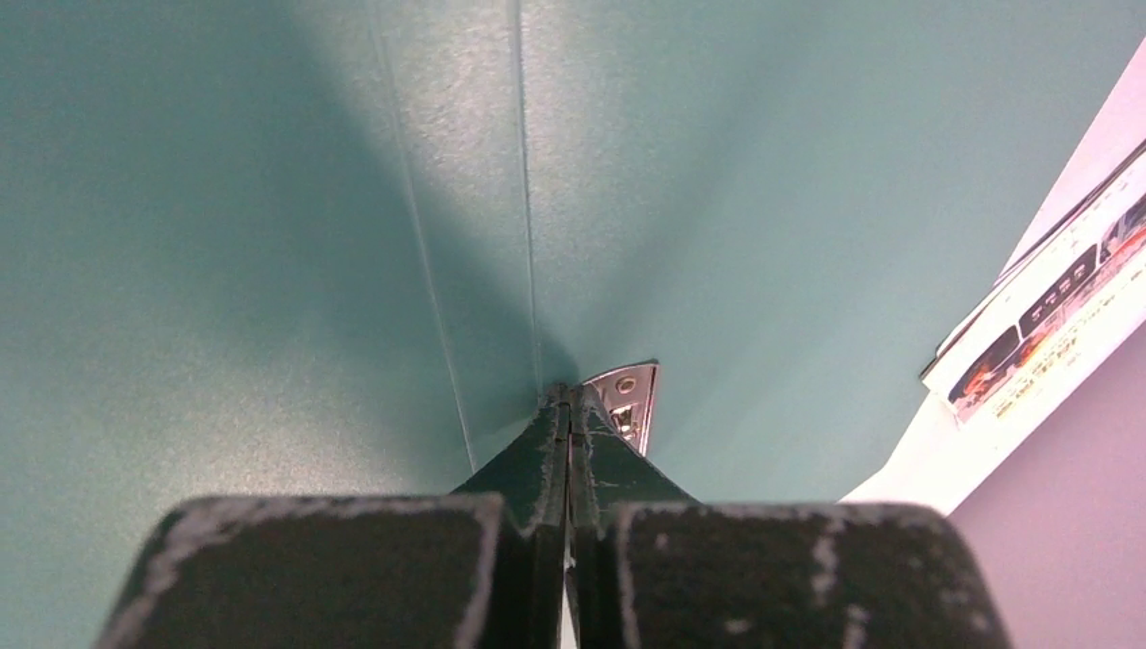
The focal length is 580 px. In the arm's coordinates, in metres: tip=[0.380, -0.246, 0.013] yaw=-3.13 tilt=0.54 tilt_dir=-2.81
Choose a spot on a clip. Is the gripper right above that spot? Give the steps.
Clip: pixel (630, 400)
Where the gripper would land: (564, 391)
Error right in the image ≈ 0.021 m
Error up in the image ≈ -0.014 m
Image right, in the arm's axes = (cos(yaw), sin(yaw)) = (cos(-3.13), sin(-3.13)) = (-1.000, -0.012)
Image up, in the arm's axes = (-sin(yaw), cos(yaw)) = (0.012, -1.000)
Move = error right · image right + error up · image up = 0.021 · (-1.000, -0.012) + (-0.014) · (0.012, -1.000) = (-0.021, 0.014) m
Target = tip + move = (0.380, -0.246) + (-0.021, 0.014) = (0.359, -0.232) m
Length of the move = √((-0.021)² + 0.014²) = 0.025 m
Lined up (within 0.02 m)? 0.025 ≥ 0.02, so no
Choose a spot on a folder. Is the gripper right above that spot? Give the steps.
Folder: pixel (811, 203)
Where the gripper would land: (564, 391)
Error right in the image ≈ 0.076 m
Error up in the image ≈ 0.034 m
Image right, in the arm's axes = (cos(yaw), sin(yaw)) = (cos(-3.13), sin(-3.13)) = (-1.000, -0.012)
Image up, in the arm's axes = (-sin(yaw), cos(yaw)) = (0.012, -1.000)
Move = error right · image right + error up · image up = 0.076 · (-1.000, -0.012) + 0.034 · (0.012, -1.000) = (-0.076, -0.035) m
Target = tip + move = (0.380, -0.246) + (-0.076, -0.035) = (0.304, -0.281) m
Length of the move = √((-0.076)² + (-0.035)²) = 0.084 m
Lined up (within 0.02 m)? 0.084 ≥ 0.02, so no
